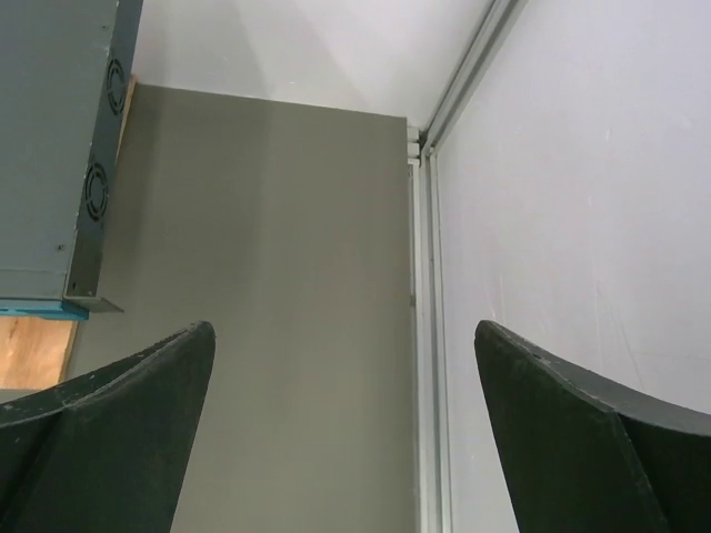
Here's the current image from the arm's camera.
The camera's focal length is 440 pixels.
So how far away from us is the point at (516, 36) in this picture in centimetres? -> roughly 48.1 cm
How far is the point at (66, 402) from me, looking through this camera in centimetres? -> roughly 7.8 cm
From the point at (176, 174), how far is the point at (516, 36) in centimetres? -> roughly 45.8 cm
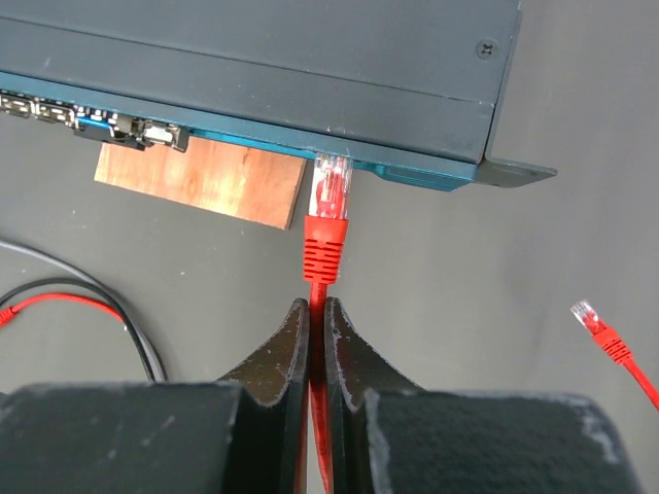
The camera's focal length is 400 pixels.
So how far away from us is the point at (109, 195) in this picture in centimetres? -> roughly 44.8 cm
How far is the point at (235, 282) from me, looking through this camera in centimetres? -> roughly 42.8 cm
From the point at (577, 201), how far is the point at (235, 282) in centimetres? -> roughly 35.0 cm
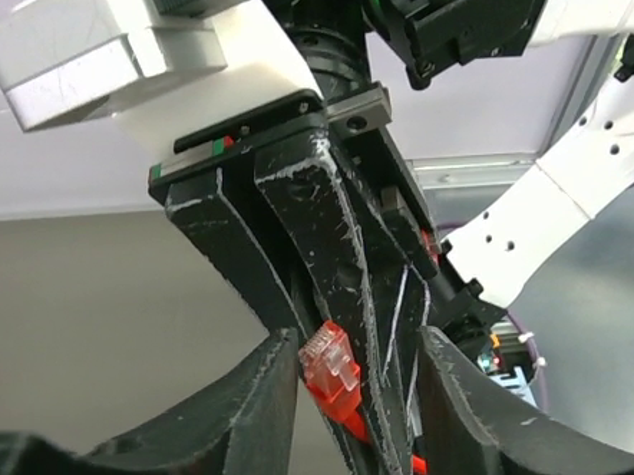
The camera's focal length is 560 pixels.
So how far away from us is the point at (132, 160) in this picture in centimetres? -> roughly 72.0 cm
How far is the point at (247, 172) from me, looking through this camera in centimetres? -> roughly 16.8 cm
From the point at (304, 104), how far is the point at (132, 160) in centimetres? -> roughly 60.0 cm
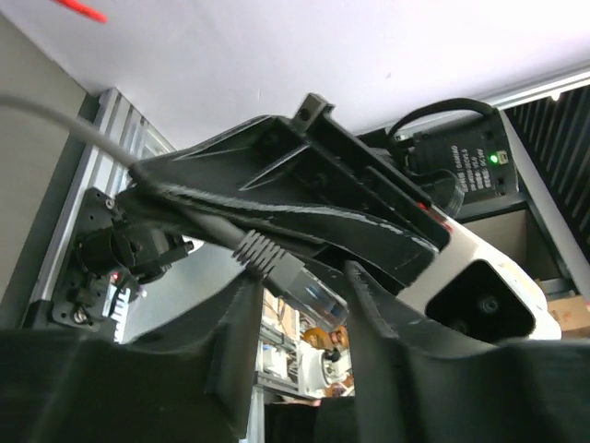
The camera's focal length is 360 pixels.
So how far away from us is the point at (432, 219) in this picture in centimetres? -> roughly 16.0 cm
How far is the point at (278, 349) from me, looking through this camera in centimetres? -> roughly 99.2 cm
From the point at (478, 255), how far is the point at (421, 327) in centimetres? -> roughly 11.0 cm
